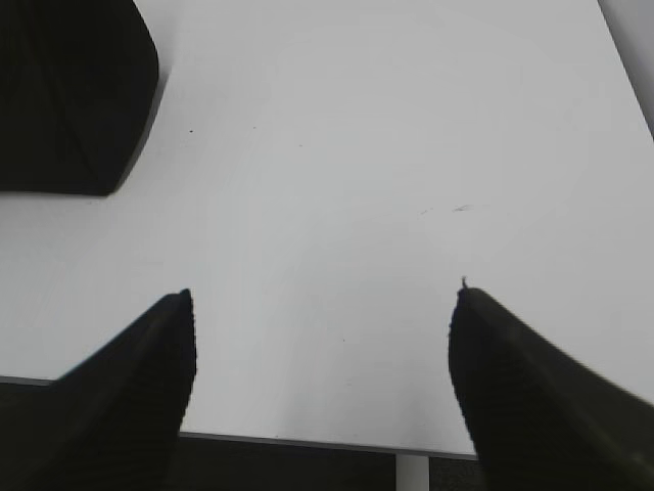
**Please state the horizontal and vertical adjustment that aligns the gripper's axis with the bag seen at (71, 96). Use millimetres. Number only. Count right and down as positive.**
(-165, -12)

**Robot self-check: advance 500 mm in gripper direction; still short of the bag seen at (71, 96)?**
no

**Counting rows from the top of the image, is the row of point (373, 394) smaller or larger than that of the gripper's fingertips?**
larger

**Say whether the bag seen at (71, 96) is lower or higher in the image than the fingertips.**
higher

